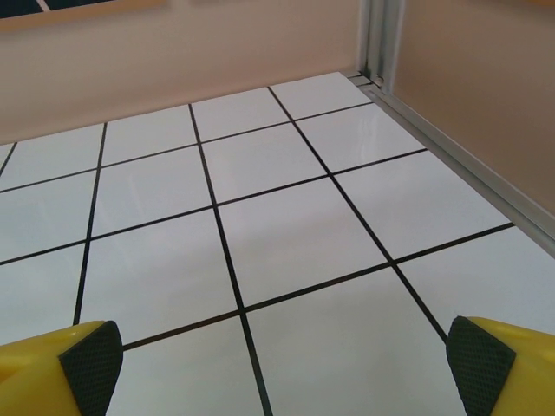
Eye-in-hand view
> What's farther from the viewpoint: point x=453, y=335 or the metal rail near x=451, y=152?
the metal rail near x=451, y=152
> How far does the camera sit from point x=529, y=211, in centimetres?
roughly 24.9 cm
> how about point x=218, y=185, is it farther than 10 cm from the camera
yep
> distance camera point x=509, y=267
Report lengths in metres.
roughly 0.212 m
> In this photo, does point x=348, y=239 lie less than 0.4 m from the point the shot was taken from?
yep
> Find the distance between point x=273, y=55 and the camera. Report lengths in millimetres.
roughly 442 mm
